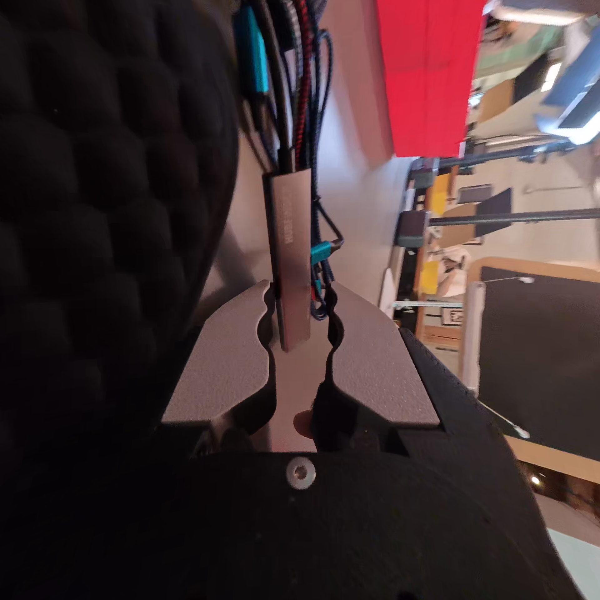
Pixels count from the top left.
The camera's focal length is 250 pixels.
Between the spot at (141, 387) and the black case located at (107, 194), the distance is 2.0 inches.
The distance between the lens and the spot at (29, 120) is 1.9 inches.
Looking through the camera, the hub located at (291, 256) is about 4.5 inches away.
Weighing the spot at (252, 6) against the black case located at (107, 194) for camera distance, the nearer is the black case located at (107, 194).
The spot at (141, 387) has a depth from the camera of 2.8 inches.
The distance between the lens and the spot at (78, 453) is 2.4 inches.
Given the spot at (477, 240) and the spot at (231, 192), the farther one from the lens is the spot at (477, 240).
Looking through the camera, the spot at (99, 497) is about 1.9 inches away.
